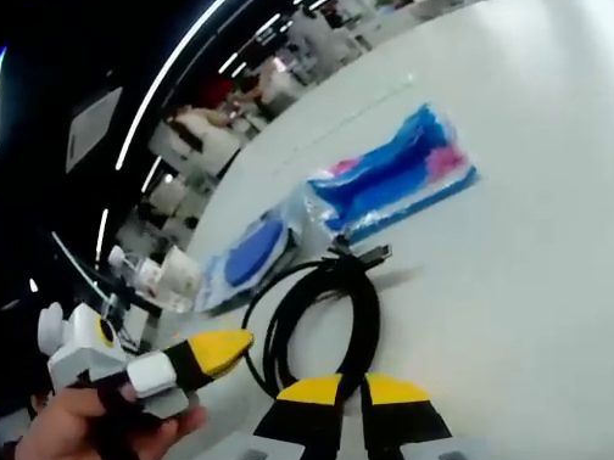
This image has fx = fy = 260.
Now find how far the surface at [513, 342] is from the surface at [174, 302]. [cm] A rough figure will do. approx 46 centimetres
Now find how far the surface at [389, 387] is from the surface at [134, 258]. [cm] A rough figure will do. approx 44 centimetres
Now find how far the surface at [252, 134] is from the surface at [468, 203]. [cm] A rough figure will do. approx 362 centimetres
